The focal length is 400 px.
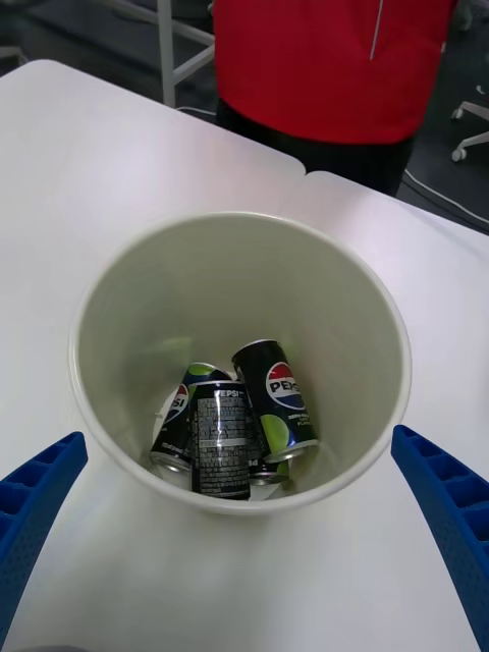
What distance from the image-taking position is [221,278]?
0.344m

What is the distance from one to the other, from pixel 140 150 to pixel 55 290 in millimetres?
315

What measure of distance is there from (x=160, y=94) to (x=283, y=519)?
2.460m

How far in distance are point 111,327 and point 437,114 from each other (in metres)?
2.736

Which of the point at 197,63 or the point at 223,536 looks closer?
the point at 223,536

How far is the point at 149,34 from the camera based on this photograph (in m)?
2.640

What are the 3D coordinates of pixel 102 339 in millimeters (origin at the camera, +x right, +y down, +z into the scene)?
(-95, 8, 270)

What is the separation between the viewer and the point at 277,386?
1.152 feet

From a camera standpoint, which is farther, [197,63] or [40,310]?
[197,63]

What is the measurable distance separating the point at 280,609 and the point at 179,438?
179 mm

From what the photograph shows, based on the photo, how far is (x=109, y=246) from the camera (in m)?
0.567

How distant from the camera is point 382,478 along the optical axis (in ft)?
1.407

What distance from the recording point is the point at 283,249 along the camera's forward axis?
31.2 centimetres

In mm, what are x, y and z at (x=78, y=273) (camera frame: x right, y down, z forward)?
(-221, -73, 536)

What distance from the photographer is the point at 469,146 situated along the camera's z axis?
86.14 inches

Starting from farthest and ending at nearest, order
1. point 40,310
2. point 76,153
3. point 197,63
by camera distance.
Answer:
point 197,63
point 76,153
point 40,310

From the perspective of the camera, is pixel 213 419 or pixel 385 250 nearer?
pixel 213 419

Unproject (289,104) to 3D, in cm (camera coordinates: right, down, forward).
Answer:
(8.0, -38.4, 68.2)

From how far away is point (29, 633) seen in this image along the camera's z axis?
13.25 inches

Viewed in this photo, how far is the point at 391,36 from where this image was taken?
1.891 ft

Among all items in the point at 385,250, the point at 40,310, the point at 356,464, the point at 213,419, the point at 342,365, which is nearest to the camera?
the point at 356,464

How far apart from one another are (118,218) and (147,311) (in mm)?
330

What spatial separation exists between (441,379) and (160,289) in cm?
37.3
